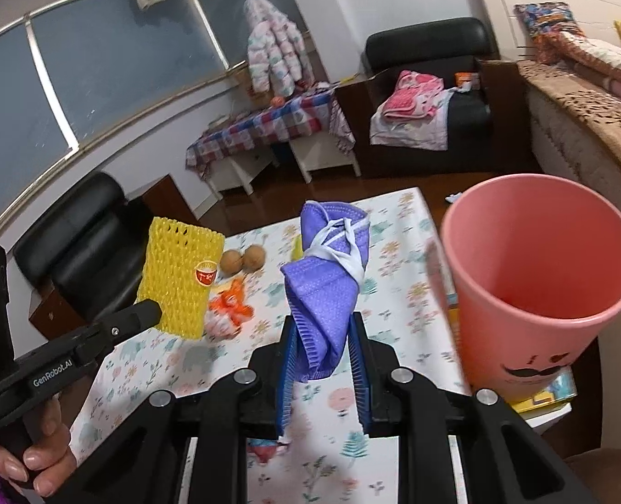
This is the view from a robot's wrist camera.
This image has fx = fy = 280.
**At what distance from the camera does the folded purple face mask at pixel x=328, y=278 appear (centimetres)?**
Its depth is about 12.6 cm.

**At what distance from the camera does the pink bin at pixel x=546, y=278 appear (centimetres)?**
Its depth is about 29.5 cm.

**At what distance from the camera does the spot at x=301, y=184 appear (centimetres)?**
Its depth is about 182.9 cm.

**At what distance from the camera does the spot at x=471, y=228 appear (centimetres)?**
Its depth is about 28.9 cm.

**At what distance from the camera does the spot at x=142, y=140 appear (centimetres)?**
Its depth is about 163.1 cm.

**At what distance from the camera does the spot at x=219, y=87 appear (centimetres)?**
Its depth is about 211.8 cm.

